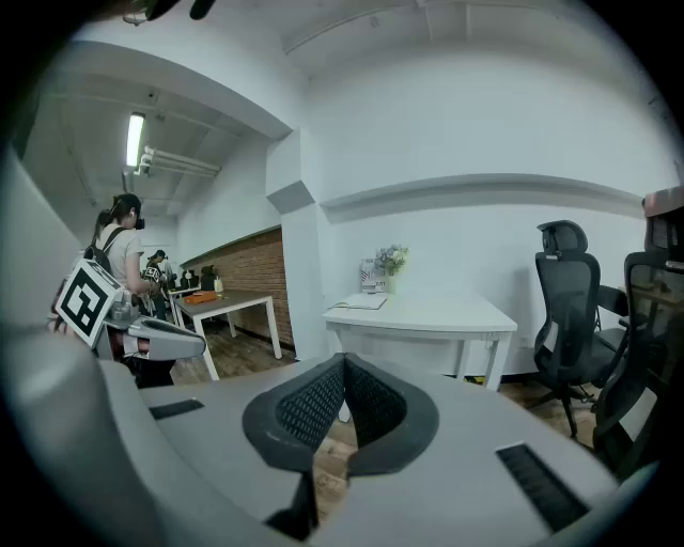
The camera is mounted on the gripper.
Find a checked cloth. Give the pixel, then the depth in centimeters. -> Checked cloth not found.
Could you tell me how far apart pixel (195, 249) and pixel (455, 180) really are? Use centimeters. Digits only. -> 451.5
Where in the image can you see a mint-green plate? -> Can't see any mint-green plate.
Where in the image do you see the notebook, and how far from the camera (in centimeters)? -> (358, 303), 85.2 centimetres
